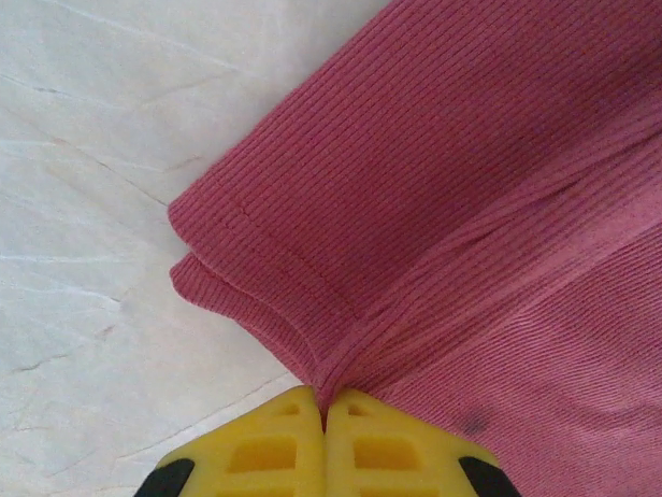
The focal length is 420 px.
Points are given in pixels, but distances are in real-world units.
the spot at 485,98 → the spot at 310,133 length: 4 cm.
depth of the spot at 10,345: 14 cm.
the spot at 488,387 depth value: 13 cm.
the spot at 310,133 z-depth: 10 cm.
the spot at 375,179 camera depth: 10 cm.
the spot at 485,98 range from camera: 10 cm.
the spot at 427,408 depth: 13 cm.
